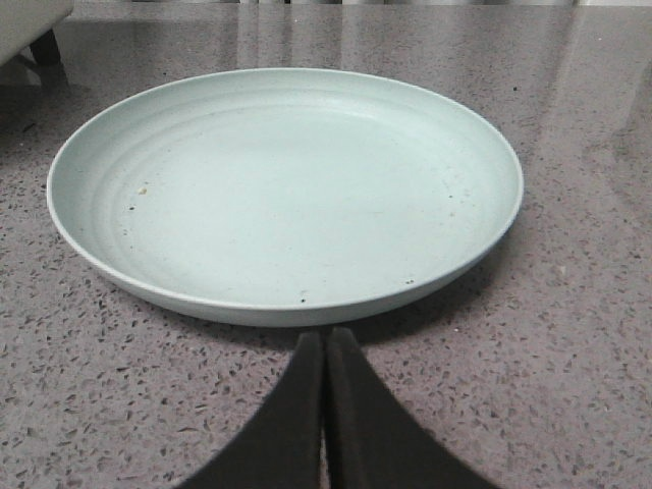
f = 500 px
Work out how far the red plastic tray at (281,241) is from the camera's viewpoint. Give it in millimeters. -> No red plastic tray in view.
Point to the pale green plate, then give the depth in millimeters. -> (285,195), 240 mm
